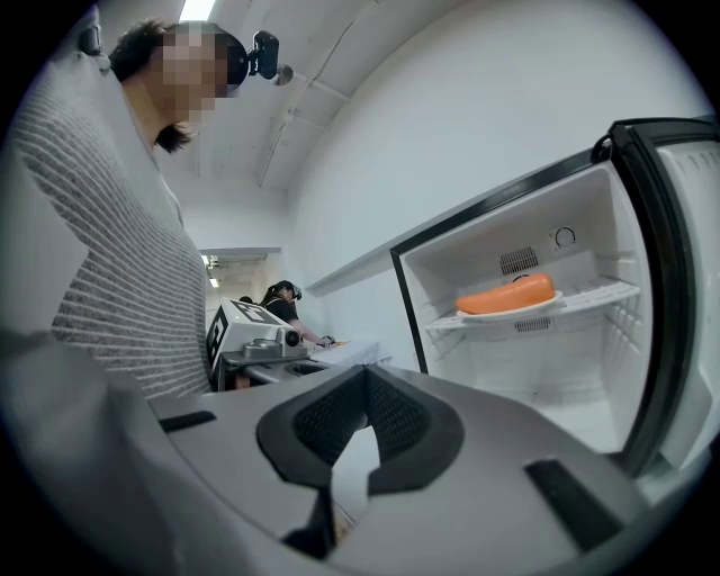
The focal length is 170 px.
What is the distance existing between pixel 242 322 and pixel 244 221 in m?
2.243

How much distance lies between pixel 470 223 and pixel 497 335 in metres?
0.332

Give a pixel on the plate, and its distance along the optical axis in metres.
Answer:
(509, 313), 0.209 metres

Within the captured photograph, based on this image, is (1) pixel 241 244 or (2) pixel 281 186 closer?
(1) pixel 241 244

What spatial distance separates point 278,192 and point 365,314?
2.084 meters

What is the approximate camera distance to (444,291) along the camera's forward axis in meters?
0.408

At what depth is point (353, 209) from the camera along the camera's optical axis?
130.0 cm

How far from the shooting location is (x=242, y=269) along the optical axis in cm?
318.8

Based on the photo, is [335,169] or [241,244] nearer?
[335,169]

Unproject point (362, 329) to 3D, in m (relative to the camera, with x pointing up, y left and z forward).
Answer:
(-0.431, 0.012, 1.573)

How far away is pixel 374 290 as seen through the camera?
4.658 feet

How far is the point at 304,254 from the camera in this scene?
195.5 cm

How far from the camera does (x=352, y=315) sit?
1.654 meters

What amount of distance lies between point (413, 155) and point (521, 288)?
3.427 ft

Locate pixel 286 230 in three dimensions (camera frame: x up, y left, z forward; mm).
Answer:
(718, 1046, 2120)

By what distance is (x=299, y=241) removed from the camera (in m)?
2.003

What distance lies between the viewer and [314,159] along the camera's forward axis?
1.624 metres

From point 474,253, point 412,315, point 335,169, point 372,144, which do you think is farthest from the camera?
point 335,169
